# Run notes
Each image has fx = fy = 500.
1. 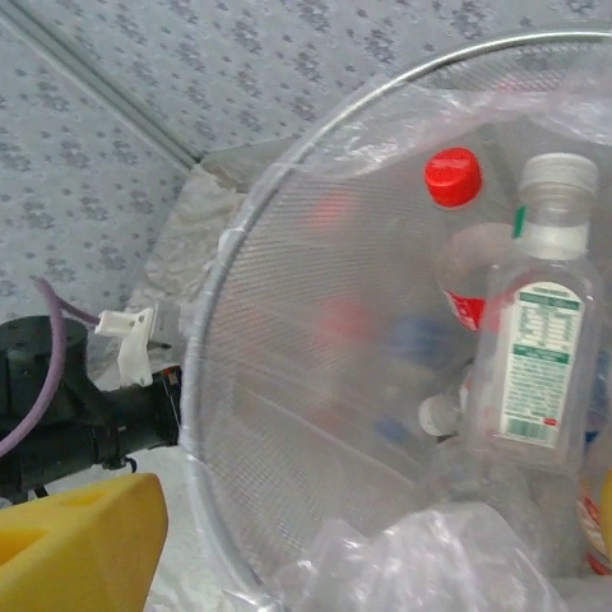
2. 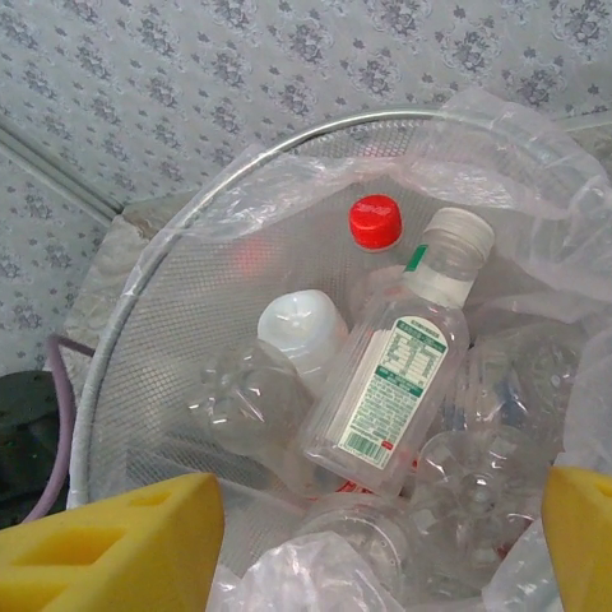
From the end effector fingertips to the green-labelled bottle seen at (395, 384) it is 16 cm.
